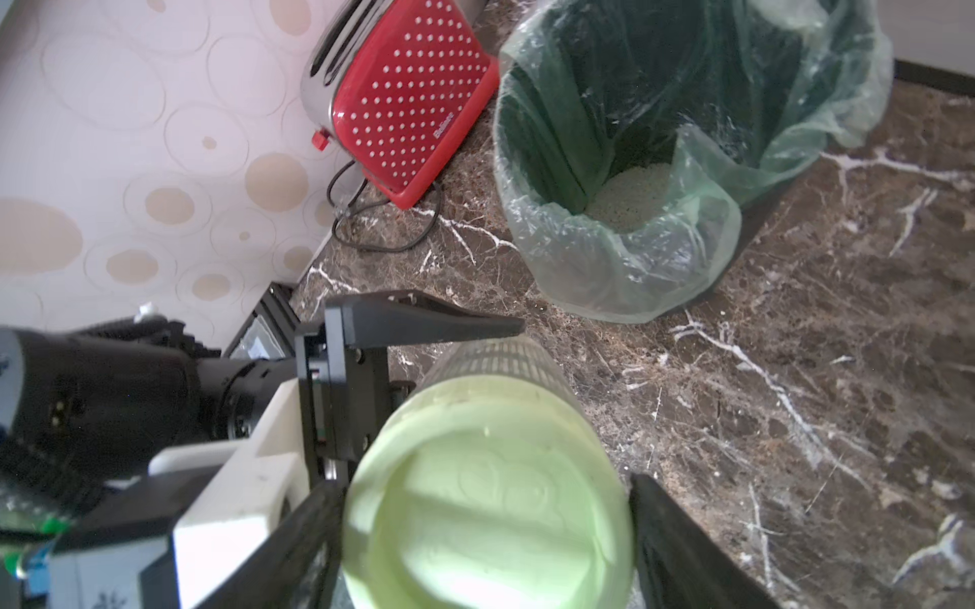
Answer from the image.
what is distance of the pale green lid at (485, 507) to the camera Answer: Approximately 0.088 m.
